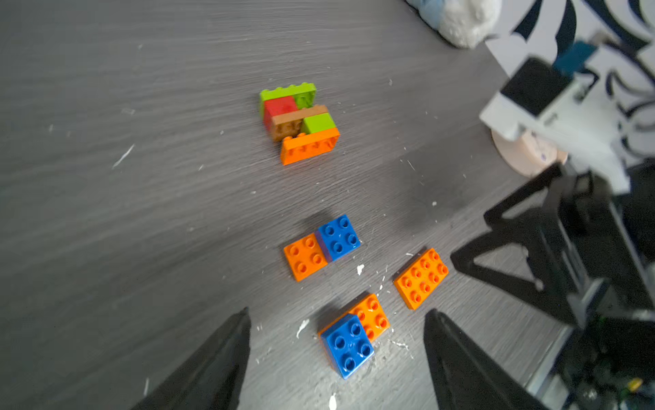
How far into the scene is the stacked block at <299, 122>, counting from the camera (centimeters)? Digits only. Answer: 25.1
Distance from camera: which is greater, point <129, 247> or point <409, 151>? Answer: point <409, 151>
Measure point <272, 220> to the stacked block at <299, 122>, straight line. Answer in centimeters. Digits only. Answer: 10.4
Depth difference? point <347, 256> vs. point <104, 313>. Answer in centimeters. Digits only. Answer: 7.5
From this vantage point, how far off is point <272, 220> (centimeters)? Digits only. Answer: 22.8
